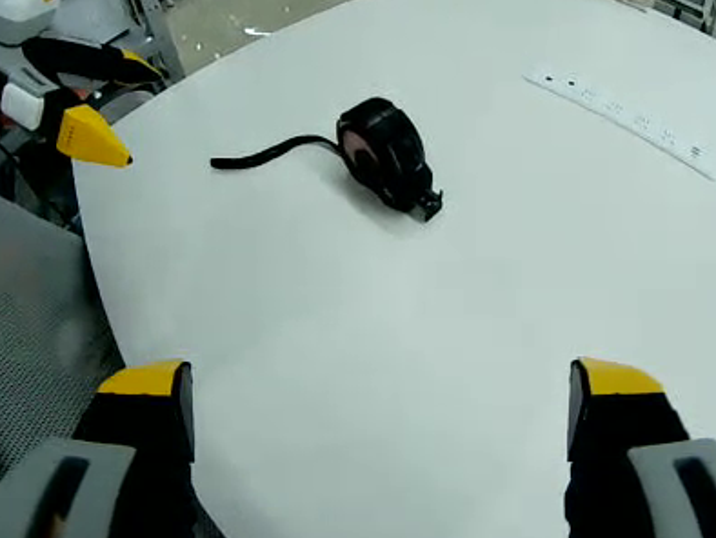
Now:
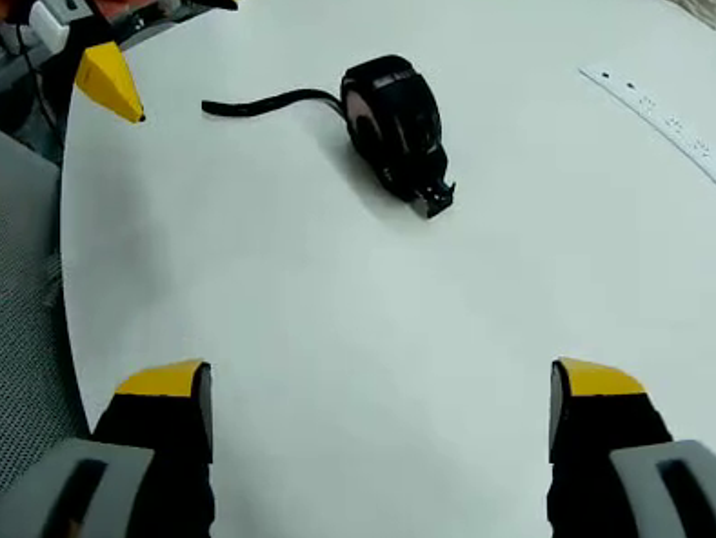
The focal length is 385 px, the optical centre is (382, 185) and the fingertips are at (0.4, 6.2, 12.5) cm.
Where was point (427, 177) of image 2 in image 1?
[419, 189]
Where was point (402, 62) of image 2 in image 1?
[384, 102]
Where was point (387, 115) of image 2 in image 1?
[382, 145]
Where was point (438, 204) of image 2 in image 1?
[431, 209]
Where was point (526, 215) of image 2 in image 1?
[503, 207]
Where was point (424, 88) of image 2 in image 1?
[405, 119]
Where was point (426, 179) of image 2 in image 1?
[418, 191]
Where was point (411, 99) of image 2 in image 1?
[398, 129]
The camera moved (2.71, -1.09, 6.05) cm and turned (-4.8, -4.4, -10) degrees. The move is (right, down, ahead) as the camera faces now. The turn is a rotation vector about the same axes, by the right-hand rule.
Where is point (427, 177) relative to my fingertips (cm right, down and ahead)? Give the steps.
Same point in image 1: (419, 189)
Lens distortion: too large to triangulate
Depth ≈ 26.7 cm
Right of the camera = (x − centre x) × depth ÷ focal length = (427 − 382) × 26.7 ÷ 385 = 3.1 cm
Down from the camera = (y − centre y) × depth ÷ focal length = (177 − 185) × 26.7 ÷ 385 = -0.6 cm
Offset = (right, down, depth) − fingertips = (3.1, -0.6, 26.7) − (0.4, 6.2, 12.5) = (2.7, -6.8, 14.2) cm
Would closing now pinch that exact spot? no
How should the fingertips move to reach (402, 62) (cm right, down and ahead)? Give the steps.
Same point in image 1: (384, 102)
Lens distortion: small
Without the rotation = (384, 102) rotated by (4.8, 4.4, 10) degrees = (432, 71)
Shift in x = 432 − 402 = 30 px
Pixels from centre = 432 − 382 = 50 px
Depth = (focal length × move right − pixels from centre × move ahead) ÷ shift = (385 × 2.71 − 50 × 6.05) ÷ 30 = (1043.35 − 302.5) ÷ 30 = 740.85 ÷ 30 = 24.7 cm
Right of the camera ≈ 1.3 cm
Down from the camera ≈ -8.2 cm
Offset = (right, down, depth) − fingertips = (1.3, -8.2, 24.7) − (0.4, 6.2, 12.5) = (0.9, -14.4, 12.2) cm
Would closing now pinch that exact spot? no
